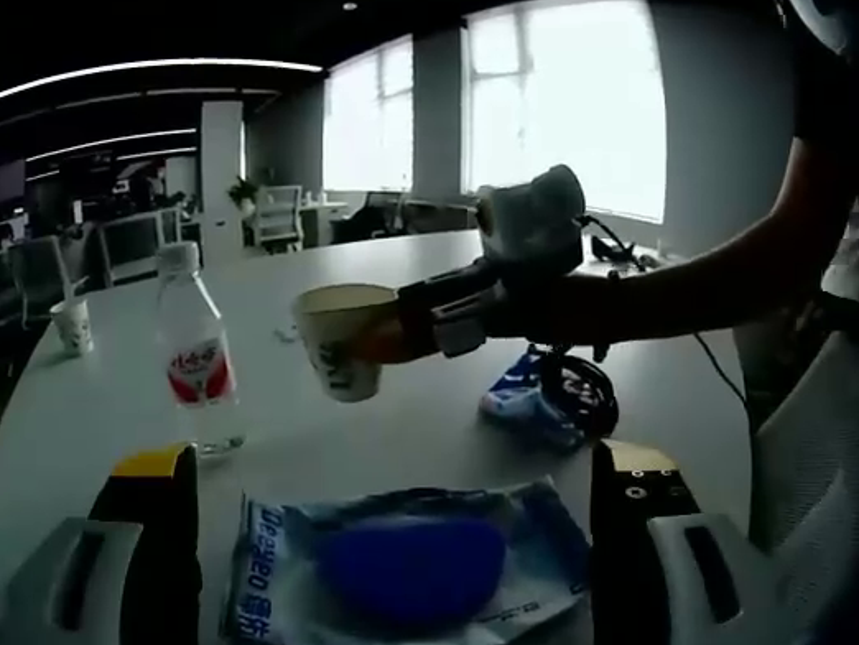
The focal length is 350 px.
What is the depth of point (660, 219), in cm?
167.8
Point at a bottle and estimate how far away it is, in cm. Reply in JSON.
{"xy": [193, 339], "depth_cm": 21.4}
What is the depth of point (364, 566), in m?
0.16
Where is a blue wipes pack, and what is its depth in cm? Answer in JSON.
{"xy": [417, 575], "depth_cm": 15.2}
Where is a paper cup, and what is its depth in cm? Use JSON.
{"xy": [333, 315], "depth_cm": 24.2}
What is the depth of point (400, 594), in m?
0.14
